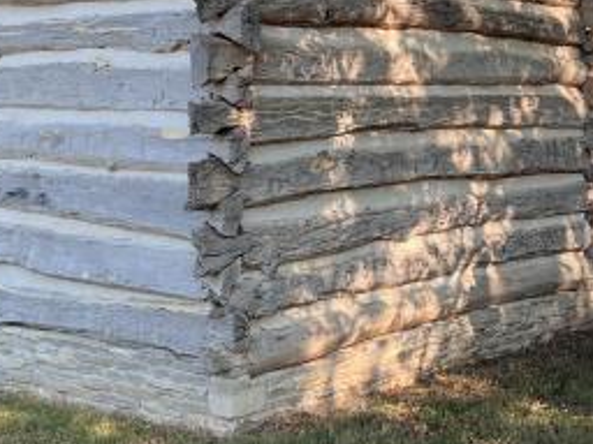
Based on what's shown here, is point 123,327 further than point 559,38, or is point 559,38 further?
point 559,38

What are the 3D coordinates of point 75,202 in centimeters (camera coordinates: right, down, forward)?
(-137, -14, 693)

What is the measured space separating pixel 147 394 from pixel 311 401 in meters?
0.97

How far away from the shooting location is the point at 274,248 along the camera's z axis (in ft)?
20.8

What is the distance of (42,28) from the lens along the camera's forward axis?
7067 mm

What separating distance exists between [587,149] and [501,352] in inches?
80.6

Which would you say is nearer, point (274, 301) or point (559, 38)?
point (274, 301)

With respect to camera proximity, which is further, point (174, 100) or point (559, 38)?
point (559, 38)

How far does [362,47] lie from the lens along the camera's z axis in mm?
6883

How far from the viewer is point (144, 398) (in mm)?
6611

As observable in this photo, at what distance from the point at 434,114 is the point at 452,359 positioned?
1787 mm

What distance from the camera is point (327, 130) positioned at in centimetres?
663

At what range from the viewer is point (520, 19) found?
8132 millimetres

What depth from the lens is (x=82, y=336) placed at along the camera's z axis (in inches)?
274

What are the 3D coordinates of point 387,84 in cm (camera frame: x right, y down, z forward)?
(62, -93, 709)

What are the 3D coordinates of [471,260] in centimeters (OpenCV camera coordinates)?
(131, 29, 787)

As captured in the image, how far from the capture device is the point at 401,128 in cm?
720

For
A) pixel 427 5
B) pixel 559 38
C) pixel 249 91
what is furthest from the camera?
pixel 559 38

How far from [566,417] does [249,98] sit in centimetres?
267

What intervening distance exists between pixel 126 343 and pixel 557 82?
4.19 metres

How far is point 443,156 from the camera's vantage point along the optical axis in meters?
7.55

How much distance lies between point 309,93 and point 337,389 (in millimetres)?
1870

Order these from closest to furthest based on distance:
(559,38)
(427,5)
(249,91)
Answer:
(249,91)
(427,5)
(559,38)
